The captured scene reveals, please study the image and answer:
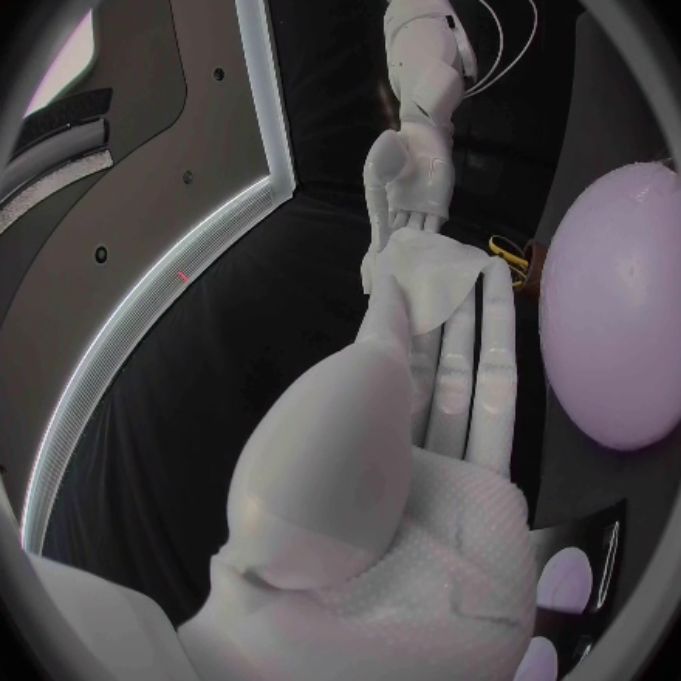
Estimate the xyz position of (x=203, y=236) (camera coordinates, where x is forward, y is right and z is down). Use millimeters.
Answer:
(1162, -917, -554)

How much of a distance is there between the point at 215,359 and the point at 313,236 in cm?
79.6

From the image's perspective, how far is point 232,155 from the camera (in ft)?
3.611

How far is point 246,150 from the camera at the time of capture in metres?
1.164

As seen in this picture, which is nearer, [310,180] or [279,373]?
[279,373]

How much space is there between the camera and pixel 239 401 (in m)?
0.692

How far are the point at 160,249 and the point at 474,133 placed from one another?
1814mm

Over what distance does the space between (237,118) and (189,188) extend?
49.6 cm

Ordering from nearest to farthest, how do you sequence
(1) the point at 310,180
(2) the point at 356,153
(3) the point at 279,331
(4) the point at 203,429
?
(4) the point at 203,429 < (3) the point at 279,331 < (2) the point at 356,153 < (1) the point at 310,180

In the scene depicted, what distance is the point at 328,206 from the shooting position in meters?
1.414

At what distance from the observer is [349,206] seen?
1365 mm

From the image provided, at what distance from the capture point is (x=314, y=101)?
1.054 m

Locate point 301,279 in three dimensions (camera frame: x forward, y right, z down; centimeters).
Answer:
(100.2, -19.4, -24.0)

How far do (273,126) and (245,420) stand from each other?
162.4cm

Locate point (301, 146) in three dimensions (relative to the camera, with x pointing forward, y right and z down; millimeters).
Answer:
(1377, -320, -1234)

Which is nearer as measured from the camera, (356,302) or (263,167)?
(356,302)

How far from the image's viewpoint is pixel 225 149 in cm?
103.3

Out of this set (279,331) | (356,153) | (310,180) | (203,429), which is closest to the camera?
(203,429)

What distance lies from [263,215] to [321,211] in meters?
0.500

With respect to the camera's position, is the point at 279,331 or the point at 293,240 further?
the point at 293,240

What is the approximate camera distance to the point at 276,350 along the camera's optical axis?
0.794 m

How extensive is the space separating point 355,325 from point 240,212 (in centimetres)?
119.8

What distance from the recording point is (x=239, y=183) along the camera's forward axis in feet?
4.059
